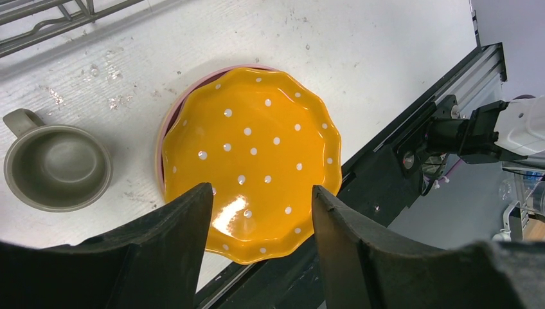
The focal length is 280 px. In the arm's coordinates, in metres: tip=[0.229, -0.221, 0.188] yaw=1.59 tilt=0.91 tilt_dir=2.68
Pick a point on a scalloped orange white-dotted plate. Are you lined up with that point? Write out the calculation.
Scalloped orange white-dotted plate: pixel (252, 138)
Going straight down, the gripper lands at: (194, 162)
Gap right in the image ≈ 0.059 m
Gap up in the image ≈ 0.022 m
Image right, in the arm's axes = (cos(yaw), sin(yaw)) = (cos(1.59), sin(1.59)) = (-0.019, 1.000)
Image up, in the arm's axes = (-sin(yaw), cos(yaw)) = (-1.000, -0.019)
Move = gap right * image right + gap up * image up = 0.059 * (-0.019, 1.000) + 0.022 * (-1.000, -0.019) = (-0.023, 0.059) m
New position = tip + move = (0.229, -0.221) + (-0.023, 0.059) = (0.206, -0.162) m
Distance to move = sqrt((-0.023)^2 + 0.059^2) = 0.063 m
Lined up (within 0.02 m)? 0.063 >= 0.02, so no
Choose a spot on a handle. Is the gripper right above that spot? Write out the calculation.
Handle: pixel (21, 120)
Going straight down, the gripper lands at: (194, 162)
Gap right in the image ≈ -0.125 m
Gap up in the image ≈ 0.038 m
Image right, in the arm's axes = (cos(yaw), sin(yaw)) = (cos(1.59), sin(1.59)) = (-0.019, 1.000)
Image up, in the arm's axes = (-sin(yaw), cos(yaw)) = (-1.000, -0.019)
Move = gap right * image right + gap up * image up = -0.125 * (-0.019, 1.000) + 0.038 * (-1.000, -0.019) = (-0.036, -0.126) m
New position = tip + move = (0.229, -0.221) + (-0.036, -0.126) = (0.193, -0.347) m
Distance to move = sqrt((-0.036)^2 + (-0.126)^2) = 0.131 m
Lined up (within 0.02 m)? 0.131 >= 0.02, so no
